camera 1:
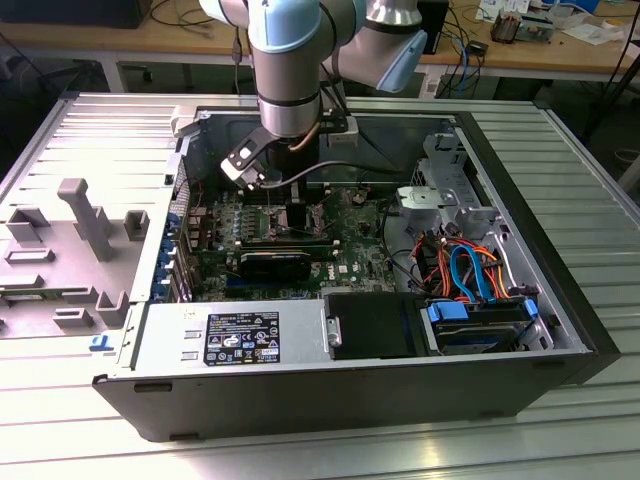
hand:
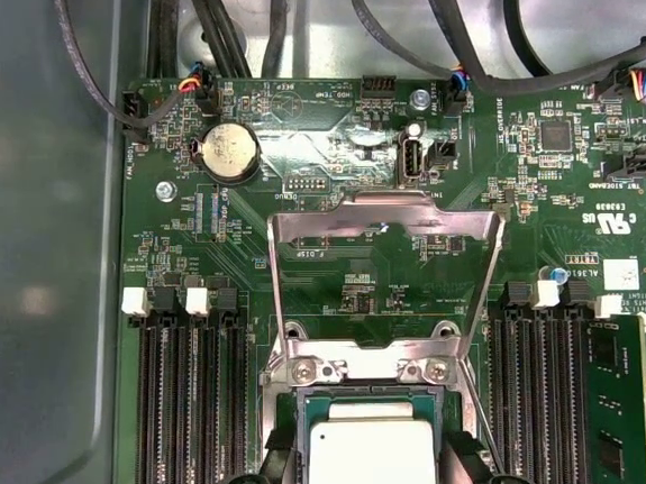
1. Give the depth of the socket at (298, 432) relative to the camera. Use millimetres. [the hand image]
Looks like 150 mm.
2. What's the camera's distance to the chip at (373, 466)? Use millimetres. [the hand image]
Estimated at 145 mm.
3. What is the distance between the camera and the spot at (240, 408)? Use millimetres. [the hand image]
154 mm from the camera.
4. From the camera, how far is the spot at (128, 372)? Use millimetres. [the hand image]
Roughly 156 mm.
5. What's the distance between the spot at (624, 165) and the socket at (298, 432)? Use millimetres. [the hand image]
Approximately 148 mm.
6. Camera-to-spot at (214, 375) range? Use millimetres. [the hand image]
Somewhere near 155 mm.
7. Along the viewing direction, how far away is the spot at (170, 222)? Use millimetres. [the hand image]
It's about 165 mm away.
